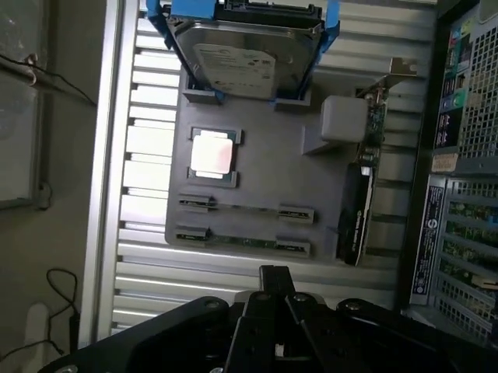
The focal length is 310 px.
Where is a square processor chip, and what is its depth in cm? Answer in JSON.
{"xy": [212, 154], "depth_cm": 32.6}
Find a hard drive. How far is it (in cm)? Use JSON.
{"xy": [238, 58], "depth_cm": 23.1}
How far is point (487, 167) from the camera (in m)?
0.242
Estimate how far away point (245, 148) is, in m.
0.338
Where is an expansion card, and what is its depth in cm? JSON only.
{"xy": [359, 194], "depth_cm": 26.5}
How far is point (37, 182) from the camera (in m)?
1.129
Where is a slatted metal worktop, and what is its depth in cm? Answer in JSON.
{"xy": [148, 263], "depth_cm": 36.0}
